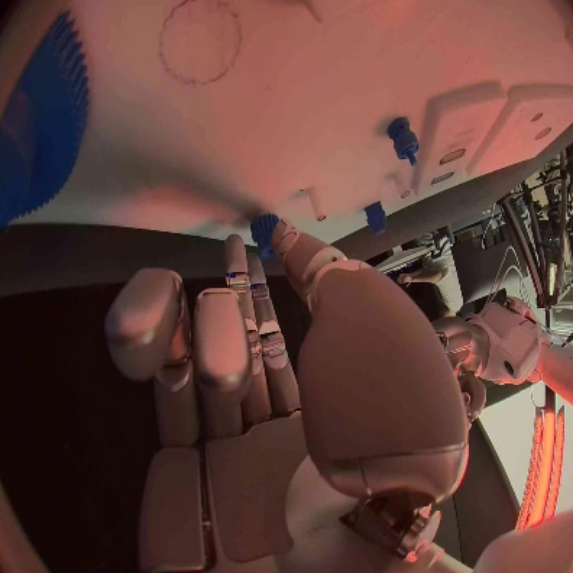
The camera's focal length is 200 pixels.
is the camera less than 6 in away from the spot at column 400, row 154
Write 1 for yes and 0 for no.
1
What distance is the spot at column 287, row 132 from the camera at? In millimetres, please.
79 mm, roughly.
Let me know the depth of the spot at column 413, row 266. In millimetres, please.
It's 1695 mm away.
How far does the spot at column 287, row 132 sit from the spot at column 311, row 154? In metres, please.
Roughly 0.023 m.
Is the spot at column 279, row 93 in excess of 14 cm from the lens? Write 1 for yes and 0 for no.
0
